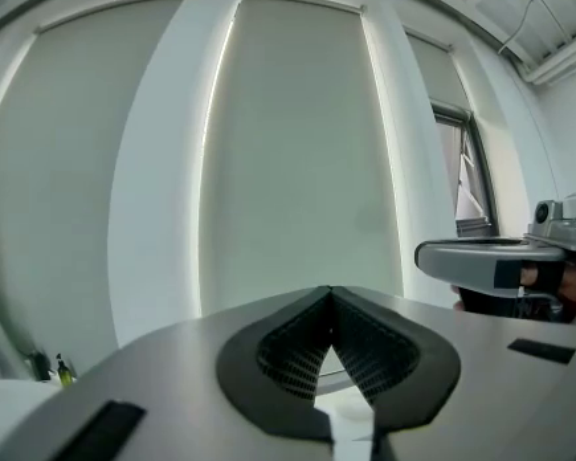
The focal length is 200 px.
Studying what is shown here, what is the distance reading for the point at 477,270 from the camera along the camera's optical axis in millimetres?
100

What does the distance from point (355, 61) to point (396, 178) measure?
64.4 centimetres

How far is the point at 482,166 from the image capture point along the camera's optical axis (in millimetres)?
873

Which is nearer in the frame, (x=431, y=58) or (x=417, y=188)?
(x=417, y=188)

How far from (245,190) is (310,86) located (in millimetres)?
524

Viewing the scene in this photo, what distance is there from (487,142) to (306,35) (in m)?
1.310

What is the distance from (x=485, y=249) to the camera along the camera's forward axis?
0.324 ft

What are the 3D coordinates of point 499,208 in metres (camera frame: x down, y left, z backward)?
(-0.071, -1.298, -0.823)

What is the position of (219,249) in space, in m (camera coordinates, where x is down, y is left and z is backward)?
(0.067, 0.230, -0.679)

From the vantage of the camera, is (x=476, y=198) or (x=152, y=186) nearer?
(x=152, y=186)

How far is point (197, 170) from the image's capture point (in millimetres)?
657

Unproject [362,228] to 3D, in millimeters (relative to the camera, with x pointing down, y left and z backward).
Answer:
(-2, -275, -716)

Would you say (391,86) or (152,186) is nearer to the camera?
(152,186)

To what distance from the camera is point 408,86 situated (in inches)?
22.45

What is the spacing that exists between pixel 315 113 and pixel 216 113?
0.394 m

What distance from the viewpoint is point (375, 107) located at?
735 mm

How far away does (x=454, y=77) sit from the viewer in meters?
0.831

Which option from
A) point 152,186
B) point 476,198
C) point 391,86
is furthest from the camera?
point 476,198

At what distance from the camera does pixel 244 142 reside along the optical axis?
2.257ft

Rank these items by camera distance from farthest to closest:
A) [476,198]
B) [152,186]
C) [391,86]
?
[476,198], [391,86], [152,186]

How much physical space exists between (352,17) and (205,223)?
139.2cm

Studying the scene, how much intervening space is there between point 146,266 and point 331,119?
2.645ft

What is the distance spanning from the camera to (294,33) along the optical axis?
707 millimetres
